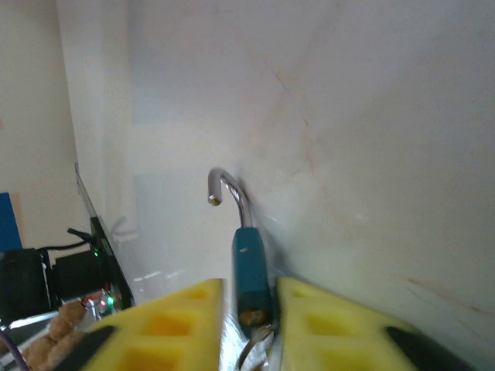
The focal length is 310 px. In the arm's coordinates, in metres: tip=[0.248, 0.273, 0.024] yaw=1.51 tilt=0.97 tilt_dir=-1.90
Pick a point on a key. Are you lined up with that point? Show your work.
Key: pixel (250, 267)
Spot straight below the gripper: (284, 279)
Offset right in the picture ≈ 0.001 m
Offset up in the picture ≈ 0.010 m
Picture right, in the arm's axes = (cos(yaw), sin(yaw)) = (cos(1.51), sin(1.51)) = (0.061, 0.998)
Picture up, in the arm's axes = (-sin(yaw), cos(yaw)) = (-0.998, 0.061)
Move = offset right × picture right + offset up × picture up = 0.001 × (0.061, 0.998) + 0.010 × (-0.998, 0.061) = (-0.010, 0.002) m
New position = tip + move = (0.248, 0.273) + (-0.010, 0.002) = (0.238, 0.275) m
Distance to move = √((-0.010)² + 0.002²) = 0.010 m
Lined up (within 0.02 m)? 0.010 < 0.02, so yes
